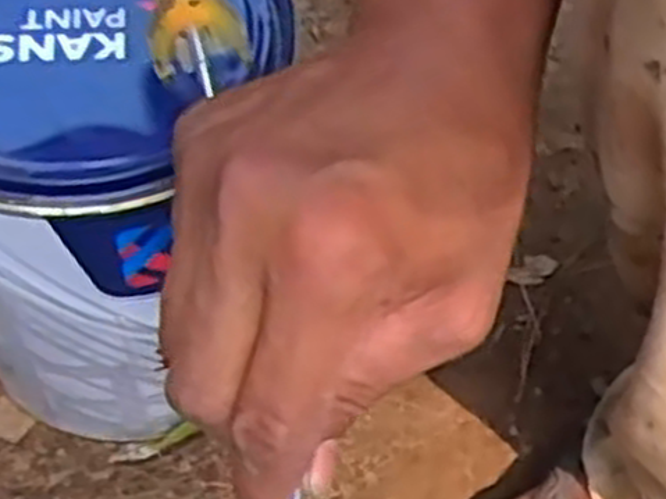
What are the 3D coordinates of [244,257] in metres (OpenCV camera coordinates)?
(-0.021, 0.002, 0.259)

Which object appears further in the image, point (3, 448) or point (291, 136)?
point (3, 448)

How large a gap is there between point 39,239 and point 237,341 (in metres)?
0.15

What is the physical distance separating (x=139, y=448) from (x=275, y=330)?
0.29 meters

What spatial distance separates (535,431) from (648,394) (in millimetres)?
221

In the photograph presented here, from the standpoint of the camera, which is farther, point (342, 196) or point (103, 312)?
point (103, 312)

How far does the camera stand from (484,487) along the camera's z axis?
53.2cm

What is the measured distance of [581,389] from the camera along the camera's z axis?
0.56 meters

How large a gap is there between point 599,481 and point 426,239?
0.26 metres

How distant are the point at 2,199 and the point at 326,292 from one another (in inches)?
6.71

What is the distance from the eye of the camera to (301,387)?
26.0 cm

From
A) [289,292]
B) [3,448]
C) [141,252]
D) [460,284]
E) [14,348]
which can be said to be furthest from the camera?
[3,448]

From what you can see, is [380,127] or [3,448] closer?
[380,127]

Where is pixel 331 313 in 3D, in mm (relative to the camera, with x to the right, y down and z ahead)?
(0, 15, 253)

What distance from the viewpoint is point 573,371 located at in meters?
0.56

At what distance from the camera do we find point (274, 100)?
0.28 meters

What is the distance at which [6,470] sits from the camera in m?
0.53

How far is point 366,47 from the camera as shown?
300 millimetres

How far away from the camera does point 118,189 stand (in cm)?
38.2

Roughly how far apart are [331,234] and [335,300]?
0.02m

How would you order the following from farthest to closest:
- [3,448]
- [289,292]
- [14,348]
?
[3,448], [14,348], [289,292]

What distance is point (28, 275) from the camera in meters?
0.41

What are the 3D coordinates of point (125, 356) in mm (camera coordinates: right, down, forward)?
(-88, 46, 466)
